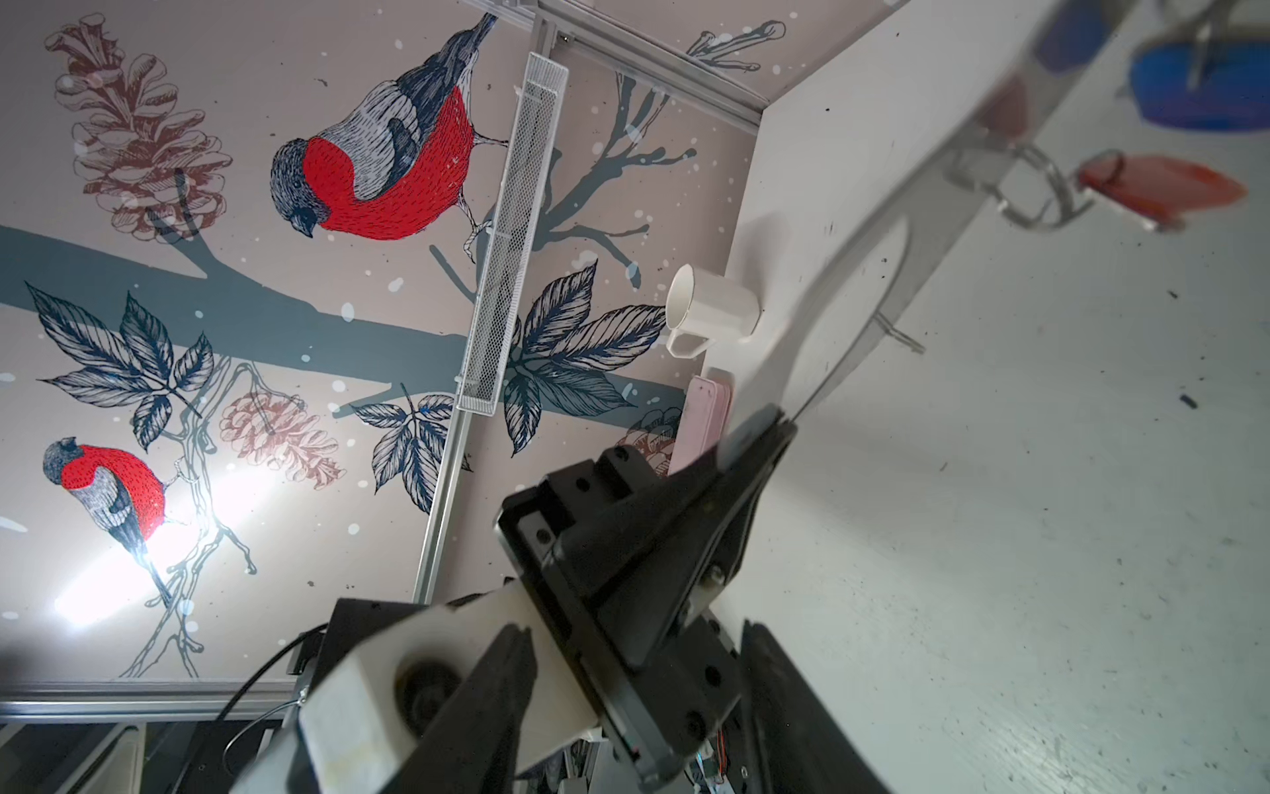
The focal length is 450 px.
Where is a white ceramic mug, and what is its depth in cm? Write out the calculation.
Location: (712, 307)
Endpoints: (666, 305), (747, 335)
Size in the image = √((747 - 666)² + (335 - 305)²) = 86 px
Physical size ≈ 11.9 cm
Distance = focal length · physical size / size in the image = 450 · 11.9 / 86 = 62.3 cm
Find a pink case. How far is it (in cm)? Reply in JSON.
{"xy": [708, 401], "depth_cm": 64.5}
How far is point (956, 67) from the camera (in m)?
0.392
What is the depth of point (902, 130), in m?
0.438
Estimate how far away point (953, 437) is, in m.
0.335
